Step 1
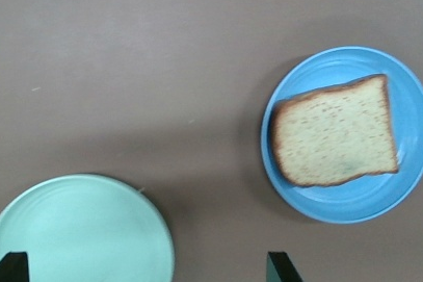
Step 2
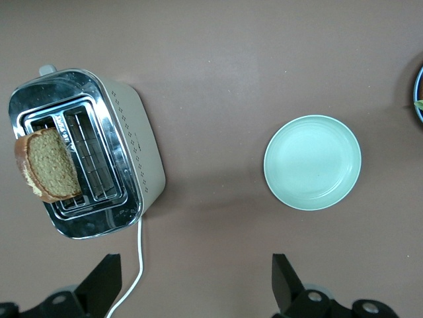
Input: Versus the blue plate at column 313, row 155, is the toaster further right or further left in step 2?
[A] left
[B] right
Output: A
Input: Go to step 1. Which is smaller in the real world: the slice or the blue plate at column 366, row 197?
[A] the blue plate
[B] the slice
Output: B
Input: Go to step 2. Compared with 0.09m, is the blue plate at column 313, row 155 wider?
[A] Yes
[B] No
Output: A
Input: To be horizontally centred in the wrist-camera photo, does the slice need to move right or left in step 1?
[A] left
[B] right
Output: A
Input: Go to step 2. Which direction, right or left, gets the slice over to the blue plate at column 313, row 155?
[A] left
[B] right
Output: B
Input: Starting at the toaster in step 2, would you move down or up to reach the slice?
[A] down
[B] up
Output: A
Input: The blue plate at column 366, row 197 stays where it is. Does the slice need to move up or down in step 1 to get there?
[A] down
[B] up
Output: A
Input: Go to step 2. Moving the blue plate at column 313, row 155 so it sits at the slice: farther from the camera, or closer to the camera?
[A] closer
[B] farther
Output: A
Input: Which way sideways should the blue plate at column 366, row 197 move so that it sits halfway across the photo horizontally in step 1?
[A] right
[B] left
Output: B
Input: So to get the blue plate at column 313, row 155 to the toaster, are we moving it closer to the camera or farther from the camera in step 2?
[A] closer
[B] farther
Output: A
